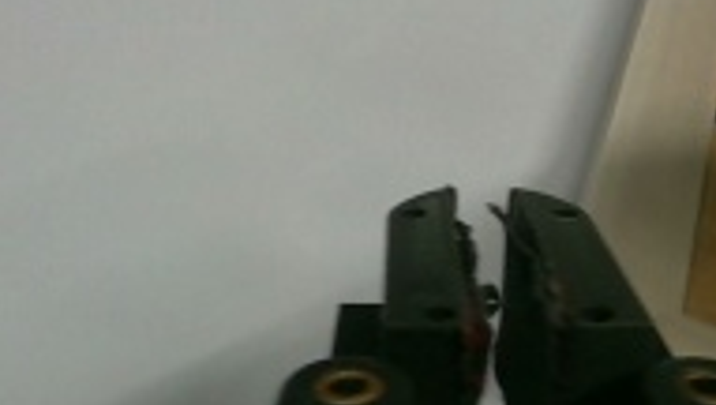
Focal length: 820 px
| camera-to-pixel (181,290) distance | 6.4in. |
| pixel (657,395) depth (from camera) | 2.7in. |
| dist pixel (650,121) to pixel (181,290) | 4.8in. |
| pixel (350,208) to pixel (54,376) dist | 2.7in. |
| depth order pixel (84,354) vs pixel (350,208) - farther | Pixel (350,208). |
